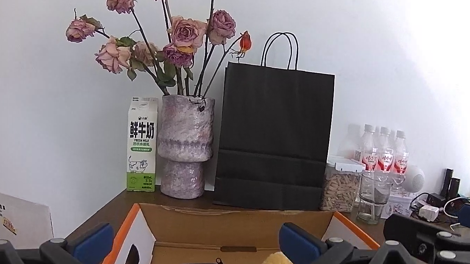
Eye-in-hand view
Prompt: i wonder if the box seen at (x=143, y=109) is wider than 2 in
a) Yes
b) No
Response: a

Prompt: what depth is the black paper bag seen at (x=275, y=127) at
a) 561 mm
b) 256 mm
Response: a

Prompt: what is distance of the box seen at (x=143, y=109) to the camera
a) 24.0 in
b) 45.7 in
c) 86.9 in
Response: a

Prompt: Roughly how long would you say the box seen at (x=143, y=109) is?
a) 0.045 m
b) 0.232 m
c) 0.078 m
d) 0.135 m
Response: b

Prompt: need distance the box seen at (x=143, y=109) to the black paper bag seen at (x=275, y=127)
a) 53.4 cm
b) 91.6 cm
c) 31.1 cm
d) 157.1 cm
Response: c

